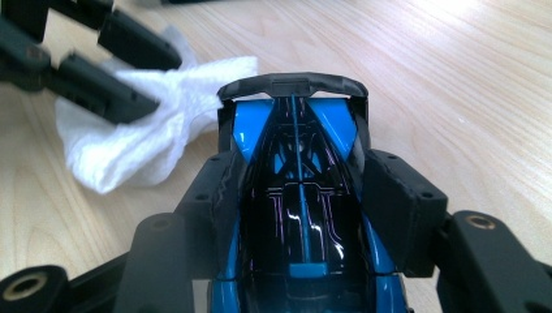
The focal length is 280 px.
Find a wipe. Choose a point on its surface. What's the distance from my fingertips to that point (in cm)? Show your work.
Where the fingertips would meet: at (298, 172), depth ≈ 11.2 cm
Wipe: at (121, 153), depth ≈ 12.5 cm
Forward = object depth - fingertip depth = 12.5 - 11.2 = 1.3 cm
Right of the fingertips ≈ -7.7 cm
Down from the fingertips ≈ -0.8 cm
Straight-line distance = √(forward² + right² + down²) = √(1.3² + (-7.7)² + (-0.8)²) = 7.8 cm
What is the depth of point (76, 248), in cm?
12.3
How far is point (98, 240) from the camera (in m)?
0.125
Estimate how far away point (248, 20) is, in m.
0.216
